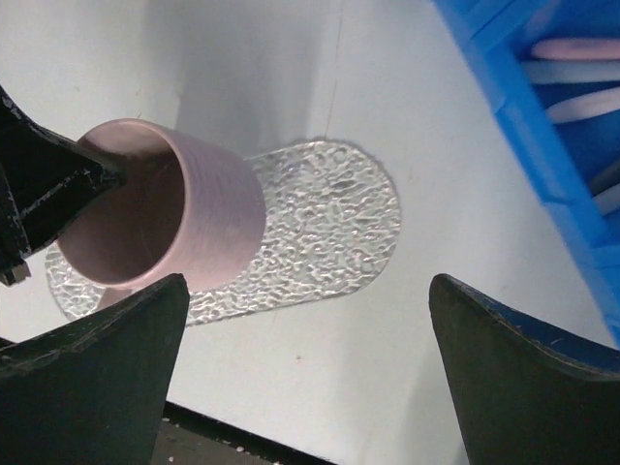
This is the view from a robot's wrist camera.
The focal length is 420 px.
Pixel (232,163) and pixel (190,318): which of them is farther from the lens?
pixel (190,318)
Estimate depth: pixel (551,41). [centimeters] Number only.
27.1
Compute the depth of pixel (447,39) in camera coordinates. [centimeters] Number only.
29.2
Looking at this photo, what's the depth of pixel (218,74) in centimeters? Number only.
31.9
Could you work out the distance between pixel (441,259) and pixel (447,39) in centimeters? Number only.
15.6
What distance separates pixel (551,41) from pixel (222,139) in centimeters? Number only.
23.8
Determine whether pixel (222,139) is positioned at a distance of less than 60 centimetres from the camera.
yep
